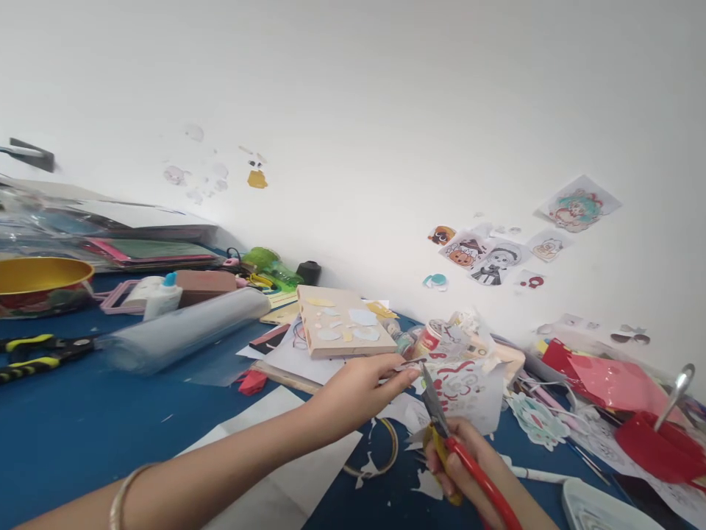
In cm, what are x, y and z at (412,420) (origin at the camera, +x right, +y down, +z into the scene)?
(9.0, 30.3, 33.5)

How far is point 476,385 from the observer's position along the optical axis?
242 millimetres

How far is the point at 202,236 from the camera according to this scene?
2.835 feet

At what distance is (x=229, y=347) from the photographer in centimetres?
43.5

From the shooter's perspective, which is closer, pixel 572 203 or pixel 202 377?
pixel 202 377

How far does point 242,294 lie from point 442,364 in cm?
40.7

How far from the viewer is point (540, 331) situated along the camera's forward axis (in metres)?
0.550

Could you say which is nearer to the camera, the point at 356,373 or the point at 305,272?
the point at 356,373

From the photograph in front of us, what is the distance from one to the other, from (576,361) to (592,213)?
49.5cm

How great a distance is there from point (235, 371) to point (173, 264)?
40.5cm

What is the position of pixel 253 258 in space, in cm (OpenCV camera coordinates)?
(-26.1, -2.3, 72.8)

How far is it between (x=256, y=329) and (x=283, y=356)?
0.148 m

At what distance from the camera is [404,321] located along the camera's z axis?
654 mm

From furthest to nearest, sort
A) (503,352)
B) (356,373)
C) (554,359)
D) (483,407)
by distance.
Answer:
(554,359) → (503,352) → (483,407) → (356,373)

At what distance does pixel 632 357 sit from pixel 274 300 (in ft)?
3.164

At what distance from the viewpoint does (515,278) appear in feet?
1.769

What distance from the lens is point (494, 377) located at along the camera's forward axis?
24.0cm

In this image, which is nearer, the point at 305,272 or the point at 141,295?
the point at 141,295

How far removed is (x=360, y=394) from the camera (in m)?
0.209

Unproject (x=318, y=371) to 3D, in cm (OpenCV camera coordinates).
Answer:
(-4.3, 20.0, 35.1)

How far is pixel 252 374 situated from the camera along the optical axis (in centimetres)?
35.6

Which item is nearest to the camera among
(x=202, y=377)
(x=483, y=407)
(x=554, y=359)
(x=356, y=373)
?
(x=356, y=373)

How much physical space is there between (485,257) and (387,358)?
1.541 feet
